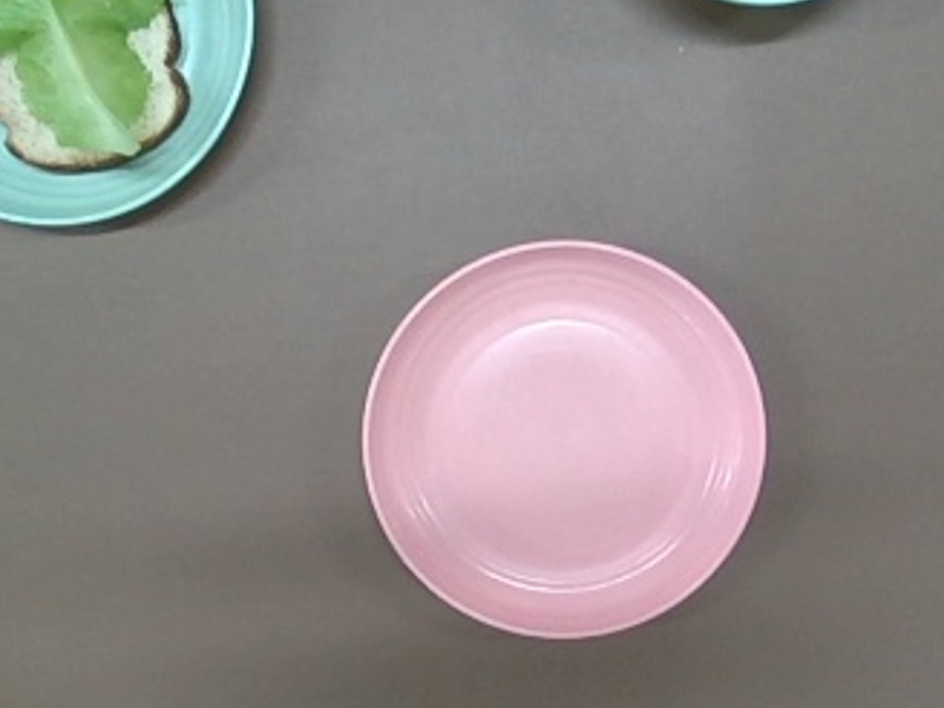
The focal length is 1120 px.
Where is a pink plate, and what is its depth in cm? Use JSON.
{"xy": [562, 436], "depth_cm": 57.1}
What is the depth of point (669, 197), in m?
0.558
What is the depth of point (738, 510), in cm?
55.6
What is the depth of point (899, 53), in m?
0.547
